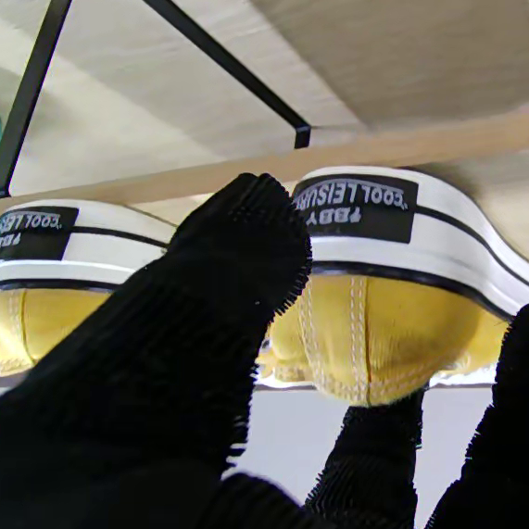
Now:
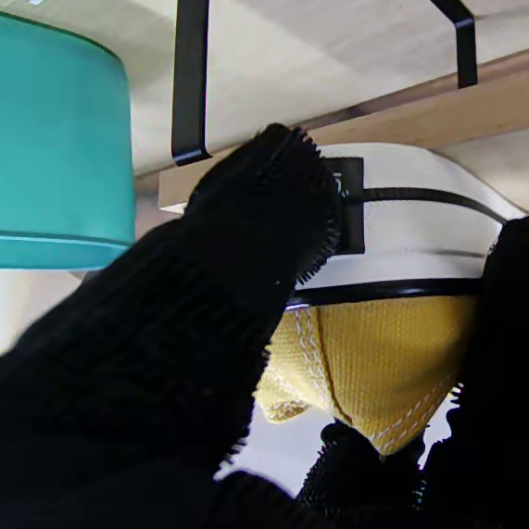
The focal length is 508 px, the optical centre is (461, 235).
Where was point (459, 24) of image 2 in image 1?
[298, 129]
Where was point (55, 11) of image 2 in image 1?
out of view
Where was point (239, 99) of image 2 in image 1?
[110, 162]
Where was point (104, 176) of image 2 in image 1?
out of view
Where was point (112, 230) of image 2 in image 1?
out of view
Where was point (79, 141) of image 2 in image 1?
out of view
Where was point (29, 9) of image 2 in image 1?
out of view
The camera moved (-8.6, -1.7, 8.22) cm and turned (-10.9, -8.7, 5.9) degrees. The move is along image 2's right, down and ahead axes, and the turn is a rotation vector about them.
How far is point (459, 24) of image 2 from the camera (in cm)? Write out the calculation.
In image 1: (298, 129)
Lens distortion: small
With the camera's turn undone = (298, 129) rotated by (10.9, 8.7, -5.9) degrees = (358, 43)
Parallax in x = 358 - 459 = -101 px
Pixels from centre = 358 - 461 = -103 px
Depth = (focal length * move right - pixels from centre * move ahead) / parallax = (508 * (-8.6) - (-103) * 8.22) / (-101) = (-4368.8 - (-846.66)) / (-101) = -3522.14 / (-101) = 34.9 cm
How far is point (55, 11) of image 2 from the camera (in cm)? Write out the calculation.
In image 1: out of view, so can't triangulate
Depth by eye ≈ 32.2 cm
